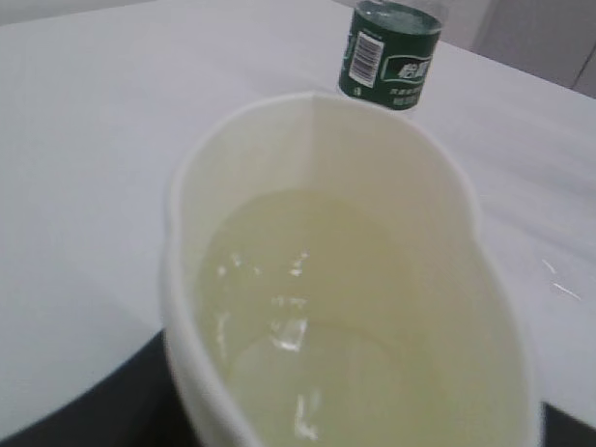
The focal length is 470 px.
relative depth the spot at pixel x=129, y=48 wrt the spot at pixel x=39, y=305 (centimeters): 18.9
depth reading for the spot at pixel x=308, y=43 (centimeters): 46.5
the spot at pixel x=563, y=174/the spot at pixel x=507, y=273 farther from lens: spot at pixel x=563, y=174
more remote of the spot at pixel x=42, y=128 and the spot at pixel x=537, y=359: spot at pixel x=42, y=128
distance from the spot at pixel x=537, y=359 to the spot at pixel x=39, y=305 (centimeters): 20.6
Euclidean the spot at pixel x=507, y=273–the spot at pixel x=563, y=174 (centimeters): 14.5
